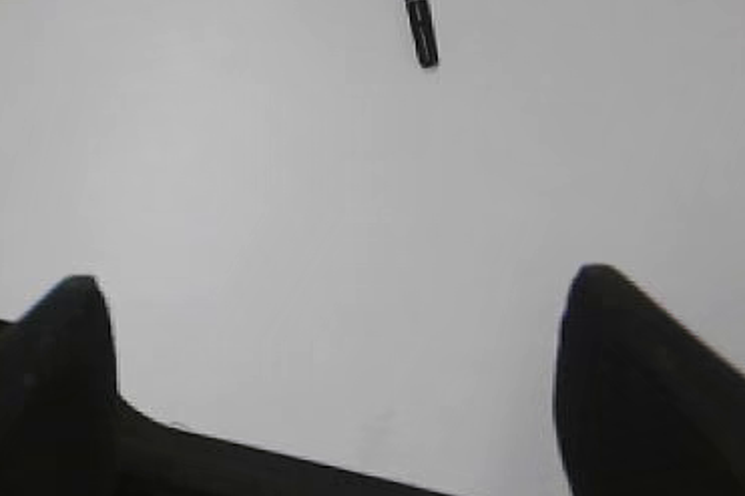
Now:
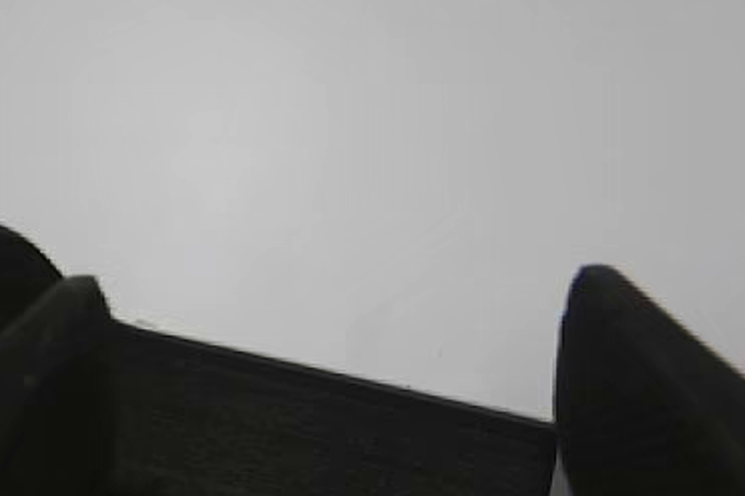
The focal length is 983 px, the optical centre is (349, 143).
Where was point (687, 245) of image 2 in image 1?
hidden
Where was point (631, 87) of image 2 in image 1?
[613, 209]
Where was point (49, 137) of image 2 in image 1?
[88, 251]
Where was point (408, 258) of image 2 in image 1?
[413, 368]
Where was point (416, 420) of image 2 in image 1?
hidden
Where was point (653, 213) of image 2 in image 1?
hidden
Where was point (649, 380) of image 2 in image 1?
on the gripper
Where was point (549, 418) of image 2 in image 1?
out of view
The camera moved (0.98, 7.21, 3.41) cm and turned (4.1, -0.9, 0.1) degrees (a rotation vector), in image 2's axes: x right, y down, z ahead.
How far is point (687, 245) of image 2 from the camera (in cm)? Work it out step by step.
Match in image 1: hidden, so can't triangulate
Depth ≈ 32.2 cm
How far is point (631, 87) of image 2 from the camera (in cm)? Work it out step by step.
Match in image 1: (613, 209)
Lens distortion: small
Without the rotation = (613, 209) rotated by (-4.1, 0.9, -0.1) degrees = (632, 280)
Shift in y = 280 - 87 = 193 px
Pixels from centre = 280 - 143 = 137 px
Depth = (focal length * move down - pixels from centre * move ahead) / shift = (983 * 7.21 - 137 * 3.41) / 193 = (7087.43 - 467.17) / 193 = 6620.26 / 193 = 34.3 cm
